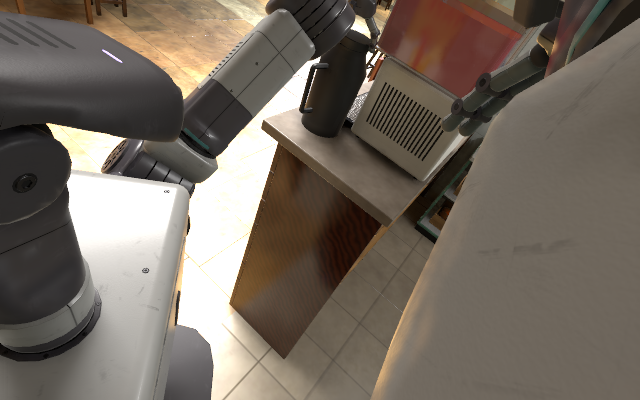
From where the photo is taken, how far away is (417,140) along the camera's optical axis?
1.026 meters

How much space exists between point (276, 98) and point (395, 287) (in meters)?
2.397

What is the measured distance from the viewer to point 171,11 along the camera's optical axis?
4268 millimetres

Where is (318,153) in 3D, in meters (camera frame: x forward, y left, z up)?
(1.025, 0.005, 0.145)

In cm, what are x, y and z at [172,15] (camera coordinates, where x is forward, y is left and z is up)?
(419.7, 188.4, 235.7)

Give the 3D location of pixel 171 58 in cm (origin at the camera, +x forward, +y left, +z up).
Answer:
(348.4, 157.5, 150.0)

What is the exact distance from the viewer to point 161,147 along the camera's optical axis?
0.433 m

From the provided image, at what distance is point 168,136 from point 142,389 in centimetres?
19.6

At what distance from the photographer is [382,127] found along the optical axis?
1076 mm

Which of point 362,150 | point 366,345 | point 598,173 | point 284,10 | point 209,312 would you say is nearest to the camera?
point 598,173

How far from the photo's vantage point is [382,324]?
212.5 cm

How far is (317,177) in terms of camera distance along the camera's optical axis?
1064 millimetres

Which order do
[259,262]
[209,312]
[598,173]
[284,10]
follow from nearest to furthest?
[598,173] → [284,10] → [259,262] → [209,312]

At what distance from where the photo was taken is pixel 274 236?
1.342 meters

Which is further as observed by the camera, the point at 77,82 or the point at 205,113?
the point at 205,113

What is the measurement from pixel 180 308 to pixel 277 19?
1.728 metres

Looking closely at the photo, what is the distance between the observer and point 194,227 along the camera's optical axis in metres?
2.157

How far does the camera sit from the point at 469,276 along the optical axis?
0.125ft

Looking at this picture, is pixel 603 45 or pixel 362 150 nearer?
pixel 603 45

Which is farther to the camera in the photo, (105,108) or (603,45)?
(105,108)

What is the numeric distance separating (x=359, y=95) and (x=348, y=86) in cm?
37.1

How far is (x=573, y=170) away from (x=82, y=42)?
0.683ft

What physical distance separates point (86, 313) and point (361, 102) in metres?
1.185
